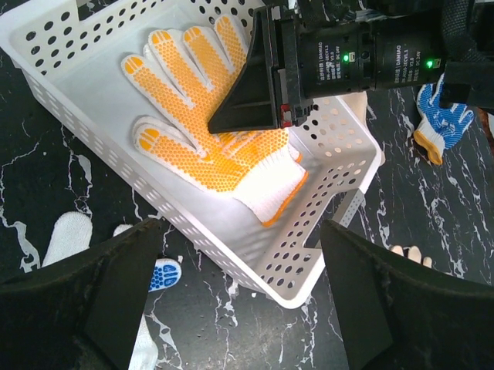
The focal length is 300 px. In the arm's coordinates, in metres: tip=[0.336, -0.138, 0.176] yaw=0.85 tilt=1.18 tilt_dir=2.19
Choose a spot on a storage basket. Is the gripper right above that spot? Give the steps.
Storage basket: pixel (69, 57)
Spot straight below the gripper: (159, 243)
Error right in the picture: about -0.096 m
Error up in the picture: about 0.155 m
Picture right, in the arm's axes = (cos(yaw), sin(yaw)) = (cos(0.85), sin(0.85)) = (0.660, 0.751)
Picture up, in the arm's axes = (-sin(yaw), cos(yaw)) = (-0.751, 0.660)
Move = error right * picture right + error up * picture up = -0.096 * (0.660, 0.751) + 0.155 * (-0.751, 0.660) = (-0.180, 0.030) m
New position = tip + move = (0.336, -0.138) + (-0.180, 0.030) = (0.156, -0.108) m
Distance to move = sqrt((-0.180)^2 + 0.030^2) = 0.182 m
Lined up (within 0.02 m)? 0.182 >= 0.02, so no
